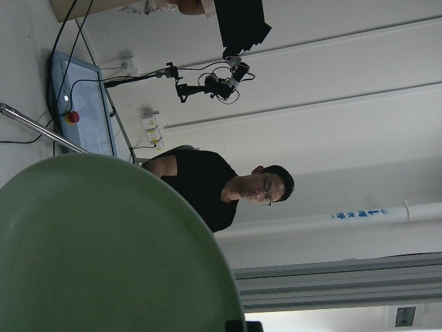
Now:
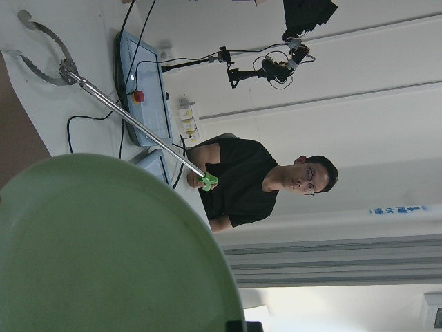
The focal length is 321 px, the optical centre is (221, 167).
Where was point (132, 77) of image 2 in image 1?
[66, 98]
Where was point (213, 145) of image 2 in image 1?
[169, 157]
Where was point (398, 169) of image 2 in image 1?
[358, 174]
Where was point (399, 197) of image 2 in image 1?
[360, 201]
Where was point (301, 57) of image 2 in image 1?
[241, 75]
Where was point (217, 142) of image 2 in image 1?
[173, 154]
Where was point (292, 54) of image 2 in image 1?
[233, 71]
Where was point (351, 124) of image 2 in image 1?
[312, 131]
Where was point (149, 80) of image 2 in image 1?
[88, 99]
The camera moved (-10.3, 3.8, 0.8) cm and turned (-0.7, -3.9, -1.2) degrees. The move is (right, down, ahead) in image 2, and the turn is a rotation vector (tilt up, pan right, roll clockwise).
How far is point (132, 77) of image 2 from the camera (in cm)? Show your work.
Match in image 1: (66, 98)
Lens distortion: small
Without the rotation = (66, 98) rotated by (0.7, 3.9, 1.2) degrees = (93, 93)
Shift in x = 93 - 132 = -39 px
Pixels from centre = 93 - 221 = -128 px
Depth = (focal length * move right - pixels from centre * move ahead) / shift = (321 * (-10.3) - (-128) * 0.8) / (-39) = (-3306.3 - (-102.4)) / (-39) = -3203.9 / (-39) = 82.2 cm
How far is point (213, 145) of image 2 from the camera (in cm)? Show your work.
Match in image 1: (169, 157)
Lens distortion: small
Without the rotation = (169, 157) rotated by (0.7, 3.9, 1.2) degrees = (191, 152)
Shift in x = 191 - 213 = -22 px
Pixels from centre = 191 - 221 = -30 px
Depth = (focal length * move right - pixels from centre * move ahead) / shift = (321 * (-10.3) - (-30) * 0.8) / (-22) = (-3306.3 - (-24)) / (-22) = -3282.3 / (-22) = 149.2 cm
